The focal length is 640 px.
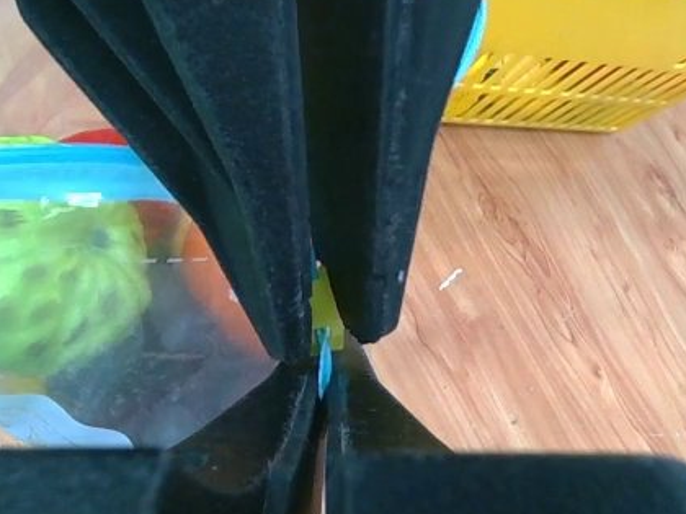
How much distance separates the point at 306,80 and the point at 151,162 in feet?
0.099

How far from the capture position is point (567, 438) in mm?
444

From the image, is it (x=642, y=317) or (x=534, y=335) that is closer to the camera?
(x=534, y=335)

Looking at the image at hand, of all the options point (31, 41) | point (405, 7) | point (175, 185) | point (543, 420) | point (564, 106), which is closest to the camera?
point (405, 7)

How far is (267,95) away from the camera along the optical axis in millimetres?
76

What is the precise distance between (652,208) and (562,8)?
0.278 meters

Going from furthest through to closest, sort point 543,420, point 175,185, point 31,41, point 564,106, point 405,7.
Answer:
point 564,106 > point 543,420 > point 31,41 > point 175,185 > point 405,7

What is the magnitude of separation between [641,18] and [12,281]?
0.359 m

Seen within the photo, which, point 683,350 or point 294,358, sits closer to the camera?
point 294,358

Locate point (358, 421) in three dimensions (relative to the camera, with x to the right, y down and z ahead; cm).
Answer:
(0.2, 2.3, 8.9)

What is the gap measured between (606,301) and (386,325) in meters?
0.439

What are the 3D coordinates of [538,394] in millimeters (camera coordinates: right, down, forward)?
(139, 98, 448)

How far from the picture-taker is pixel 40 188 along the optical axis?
121mm

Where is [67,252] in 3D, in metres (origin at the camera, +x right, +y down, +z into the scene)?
(-0.075, -0.001, 0.174)

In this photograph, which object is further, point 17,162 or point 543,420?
point 543,420

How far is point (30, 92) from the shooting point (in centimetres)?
39.1

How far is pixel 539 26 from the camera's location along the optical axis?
14.37 inches

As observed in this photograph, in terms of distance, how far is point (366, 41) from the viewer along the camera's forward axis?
8.2 cm

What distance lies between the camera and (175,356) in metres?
0.180

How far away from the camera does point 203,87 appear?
7.1 cm

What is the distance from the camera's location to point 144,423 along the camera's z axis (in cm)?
19.4

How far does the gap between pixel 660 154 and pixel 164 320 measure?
552 mm

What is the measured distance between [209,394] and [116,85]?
0.333 ft
